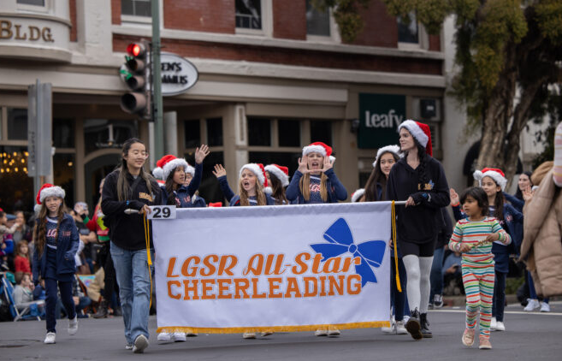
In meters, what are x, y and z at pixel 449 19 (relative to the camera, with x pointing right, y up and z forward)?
(4.19, 4.01, 24.89)

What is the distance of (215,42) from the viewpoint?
69.5 ft

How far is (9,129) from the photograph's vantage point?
1929cm

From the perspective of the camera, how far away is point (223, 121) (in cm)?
2184

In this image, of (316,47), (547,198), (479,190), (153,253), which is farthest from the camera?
(316,47)

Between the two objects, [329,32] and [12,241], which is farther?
[329,32]

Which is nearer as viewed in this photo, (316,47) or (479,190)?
(479,190)

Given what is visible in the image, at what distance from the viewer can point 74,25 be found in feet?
64.3

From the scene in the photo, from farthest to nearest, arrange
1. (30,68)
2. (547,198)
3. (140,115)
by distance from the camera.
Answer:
(30,68) > (140,115) > (547,198)

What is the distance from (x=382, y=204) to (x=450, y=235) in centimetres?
119

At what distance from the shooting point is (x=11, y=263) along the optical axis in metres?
16.3

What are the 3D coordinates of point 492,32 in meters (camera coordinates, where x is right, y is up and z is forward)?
(4.11, 2.87, 19.48)

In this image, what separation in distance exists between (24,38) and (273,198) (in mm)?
8447

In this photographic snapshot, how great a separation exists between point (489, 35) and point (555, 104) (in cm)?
493

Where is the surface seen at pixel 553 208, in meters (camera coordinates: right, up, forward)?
(1.65, -0.17, 6.05)

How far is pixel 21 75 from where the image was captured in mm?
18803

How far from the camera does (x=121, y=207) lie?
910 centimetres

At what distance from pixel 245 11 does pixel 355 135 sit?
3952 millimetres

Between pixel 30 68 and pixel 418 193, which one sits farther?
pixel 30 68

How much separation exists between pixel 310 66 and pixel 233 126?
7.91 feet

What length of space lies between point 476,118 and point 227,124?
218 inches

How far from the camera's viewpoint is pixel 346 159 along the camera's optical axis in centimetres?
2331

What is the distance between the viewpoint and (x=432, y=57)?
24781mm
